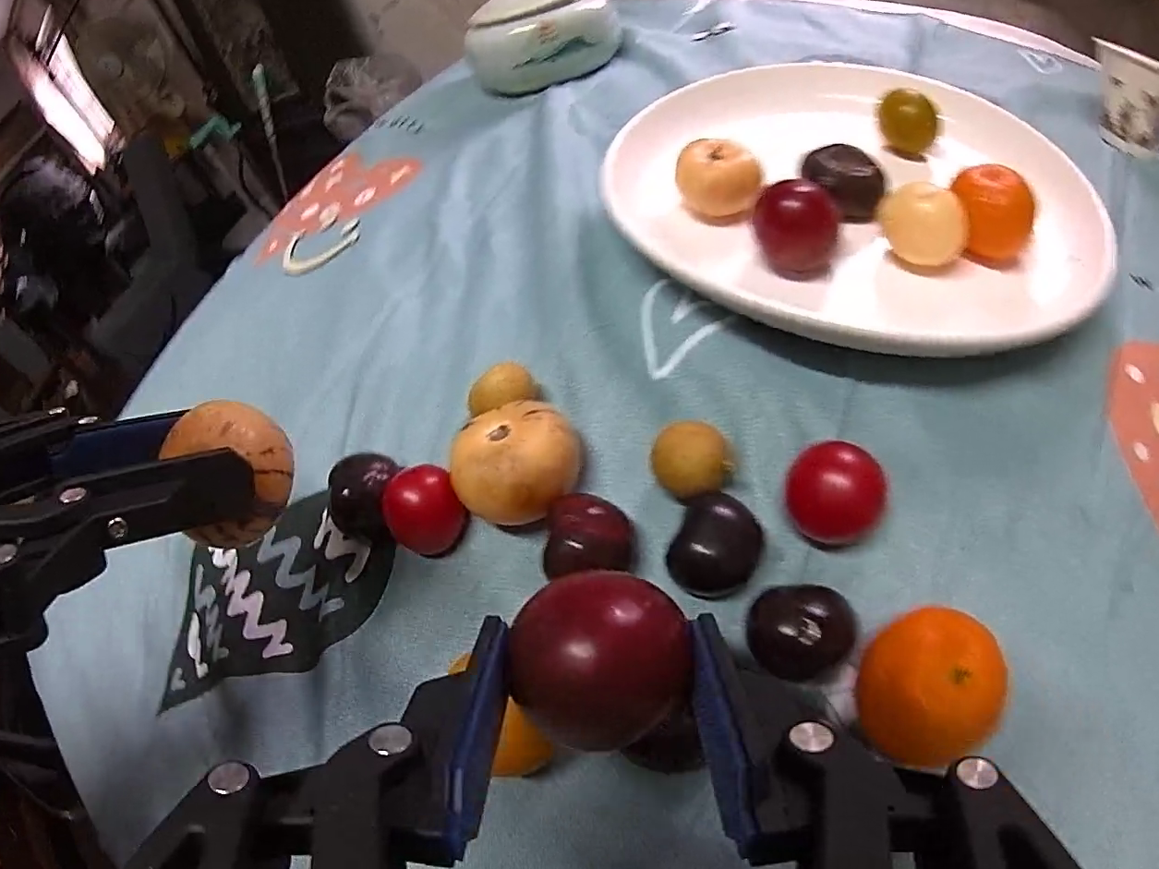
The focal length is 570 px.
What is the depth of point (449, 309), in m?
0.265
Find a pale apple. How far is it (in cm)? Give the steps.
Position in the image: (515, 461)
Endpoints: (465, 507), (563, 415)
Apparent size = sqrt((563 - 465)^2 + (507 - 415)^2) = 134 px
Physical size: about 4.5 cm
Distance = focal length * physical size / apparent size = 570 * 4.5 / 134 = 19.1 cm
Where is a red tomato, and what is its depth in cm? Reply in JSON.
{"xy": [835, 490], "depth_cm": 15.3}
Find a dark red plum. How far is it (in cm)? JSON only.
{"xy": [600, 658], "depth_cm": 10.4}
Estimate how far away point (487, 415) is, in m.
0.194
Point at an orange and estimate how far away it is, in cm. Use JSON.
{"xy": [930, 683], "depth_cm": 11.5}
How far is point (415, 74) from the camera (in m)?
0.843
